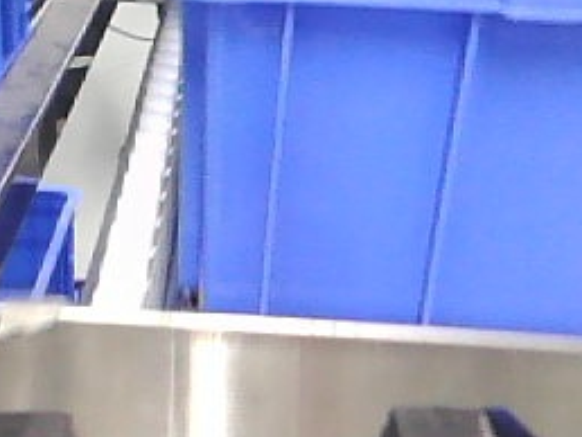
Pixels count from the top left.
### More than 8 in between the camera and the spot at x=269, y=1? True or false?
true

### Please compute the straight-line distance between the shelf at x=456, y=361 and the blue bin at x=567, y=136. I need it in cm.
10.6

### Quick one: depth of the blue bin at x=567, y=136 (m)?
0.418

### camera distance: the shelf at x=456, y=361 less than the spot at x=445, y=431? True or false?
false

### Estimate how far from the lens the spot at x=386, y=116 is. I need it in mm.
411

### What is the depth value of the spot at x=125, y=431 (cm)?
46.5

